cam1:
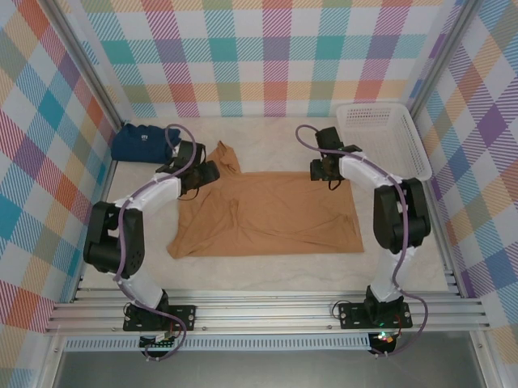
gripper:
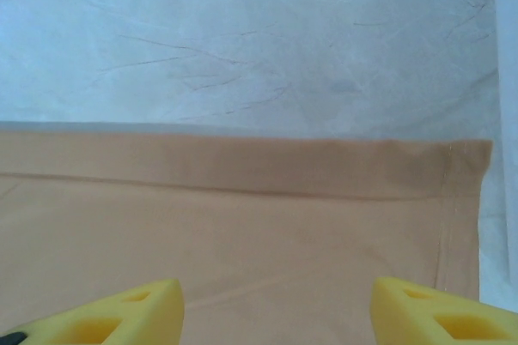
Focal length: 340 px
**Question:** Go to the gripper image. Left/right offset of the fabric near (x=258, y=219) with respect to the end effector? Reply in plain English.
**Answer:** Taken left-right from the claw, the fabric near (x=258, y=219) is located 0.008 m to the left.

